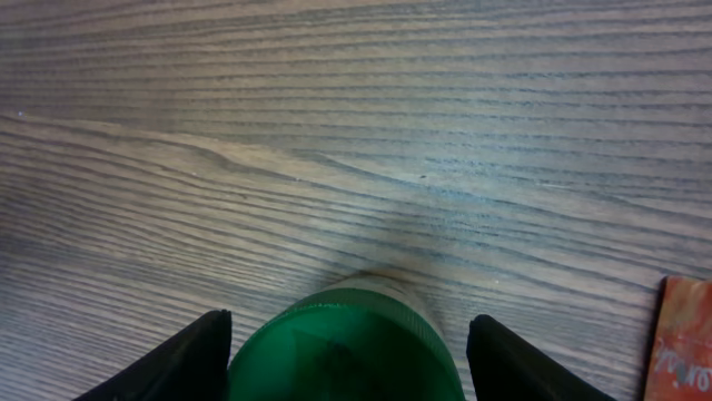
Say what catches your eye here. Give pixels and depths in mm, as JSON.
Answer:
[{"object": "green lid", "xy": [346, 351], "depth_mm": 81}]

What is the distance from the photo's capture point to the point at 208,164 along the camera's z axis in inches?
7.64

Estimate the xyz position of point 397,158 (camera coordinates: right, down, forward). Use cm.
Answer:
(2.2, -2.0, 17.9)

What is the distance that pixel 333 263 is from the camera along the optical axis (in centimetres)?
17.7

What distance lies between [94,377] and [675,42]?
33.2 centimetres

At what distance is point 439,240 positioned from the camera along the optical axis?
6.74 inches

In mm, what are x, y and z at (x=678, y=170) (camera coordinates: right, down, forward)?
(146, -12, 160)

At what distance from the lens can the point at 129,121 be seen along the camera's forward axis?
205mm

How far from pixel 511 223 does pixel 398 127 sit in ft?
0.232

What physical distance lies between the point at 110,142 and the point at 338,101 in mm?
134

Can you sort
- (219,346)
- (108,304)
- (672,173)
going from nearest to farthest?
(219,346) → (672,173) → (108,304)

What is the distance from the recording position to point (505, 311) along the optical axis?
0.163 m

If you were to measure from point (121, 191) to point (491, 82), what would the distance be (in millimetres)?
205

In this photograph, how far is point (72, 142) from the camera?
209mm

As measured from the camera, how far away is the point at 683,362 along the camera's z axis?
131 mm

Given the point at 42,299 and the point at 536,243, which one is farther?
the point at 42,299

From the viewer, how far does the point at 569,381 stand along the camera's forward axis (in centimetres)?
6.0

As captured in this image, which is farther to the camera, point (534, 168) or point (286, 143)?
point (286, 143)
